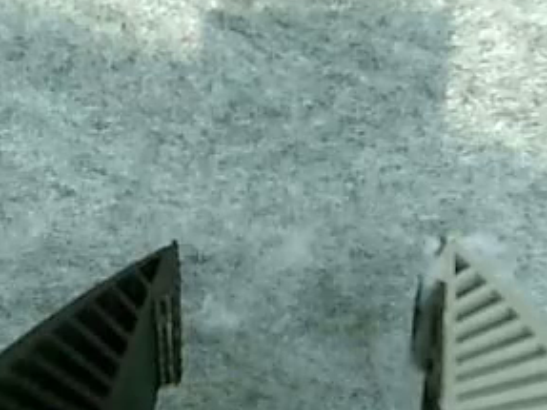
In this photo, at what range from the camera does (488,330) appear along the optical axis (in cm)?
10.5

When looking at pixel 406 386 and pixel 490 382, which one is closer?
pixel 490 382

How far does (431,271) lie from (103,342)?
44mm

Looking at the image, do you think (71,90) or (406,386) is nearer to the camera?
(71,90)

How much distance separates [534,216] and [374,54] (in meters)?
0.041

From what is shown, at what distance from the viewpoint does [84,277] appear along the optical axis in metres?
0.153

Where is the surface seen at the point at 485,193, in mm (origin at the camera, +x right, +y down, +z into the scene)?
(35, -2, 145)

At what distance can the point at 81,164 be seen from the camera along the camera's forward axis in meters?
0.142

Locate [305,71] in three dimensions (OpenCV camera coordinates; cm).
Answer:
(0.5, -2.1, 13.3)

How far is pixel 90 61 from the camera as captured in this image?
132mm

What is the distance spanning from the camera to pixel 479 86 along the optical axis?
5.31 inches

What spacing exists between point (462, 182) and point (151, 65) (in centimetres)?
5.4

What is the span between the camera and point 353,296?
15.6cm

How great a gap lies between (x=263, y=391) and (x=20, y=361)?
7.4cm

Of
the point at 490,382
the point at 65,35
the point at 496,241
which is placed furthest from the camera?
the point at 496,241

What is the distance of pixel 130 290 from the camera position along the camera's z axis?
12.1 centimetres

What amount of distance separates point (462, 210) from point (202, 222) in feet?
0.143

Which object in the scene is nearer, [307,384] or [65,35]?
[65,35]

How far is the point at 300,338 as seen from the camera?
161 millimetres

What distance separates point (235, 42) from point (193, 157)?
2.1 cm

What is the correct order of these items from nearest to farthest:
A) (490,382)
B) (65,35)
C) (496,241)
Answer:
(490,382) < (65,35) < (496,241)

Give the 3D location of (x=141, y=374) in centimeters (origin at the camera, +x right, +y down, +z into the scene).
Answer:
(-1.7, 2.2, 11.5)

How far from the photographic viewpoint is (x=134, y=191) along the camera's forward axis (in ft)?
0.473
